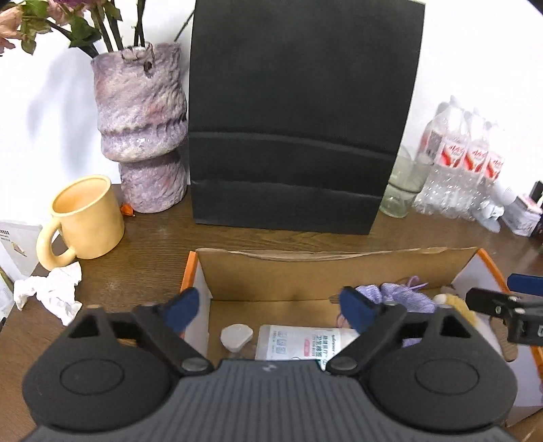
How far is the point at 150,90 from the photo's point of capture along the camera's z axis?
24.4 centimetres

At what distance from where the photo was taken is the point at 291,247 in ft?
1.086

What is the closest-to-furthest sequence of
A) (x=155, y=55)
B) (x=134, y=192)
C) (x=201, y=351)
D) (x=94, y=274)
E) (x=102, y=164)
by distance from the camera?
(x=201, y=351) → (x=155, y=55) → (x=94, y=274) → (x=134, y=192) → (x=102, y=164)

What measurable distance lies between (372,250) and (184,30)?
1.356ft

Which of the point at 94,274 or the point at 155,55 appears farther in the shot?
the point at 94,274

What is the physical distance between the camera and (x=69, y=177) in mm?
437

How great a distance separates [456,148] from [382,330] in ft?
1.338

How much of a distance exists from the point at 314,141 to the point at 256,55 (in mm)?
120

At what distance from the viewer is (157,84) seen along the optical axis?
0.245 metres

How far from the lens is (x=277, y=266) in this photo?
0.738 ft

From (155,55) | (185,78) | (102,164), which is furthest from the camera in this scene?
(102,164)

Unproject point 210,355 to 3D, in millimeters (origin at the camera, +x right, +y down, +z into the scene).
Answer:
(-54, 116, 205)

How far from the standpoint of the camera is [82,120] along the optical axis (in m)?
0.361

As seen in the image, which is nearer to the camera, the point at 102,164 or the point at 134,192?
the point at 134,192

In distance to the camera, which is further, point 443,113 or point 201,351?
point 443,113

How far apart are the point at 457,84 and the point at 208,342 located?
1.757 feet

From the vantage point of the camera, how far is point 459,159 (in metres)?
0.338

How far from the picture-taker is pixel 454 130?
320 millimetres

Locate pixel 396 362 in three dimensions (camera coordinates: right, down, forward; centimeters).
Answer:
(3.4, 3.6, 5.6)

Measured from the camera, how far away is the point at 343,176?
307 mm

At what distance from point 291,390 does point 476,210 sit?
0.600 meters

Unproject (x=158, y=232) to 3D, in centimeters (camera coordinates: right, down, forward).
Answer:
(-15.6, 0.7, 32.9)

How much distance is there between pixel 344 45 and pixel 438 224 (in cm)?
35.6
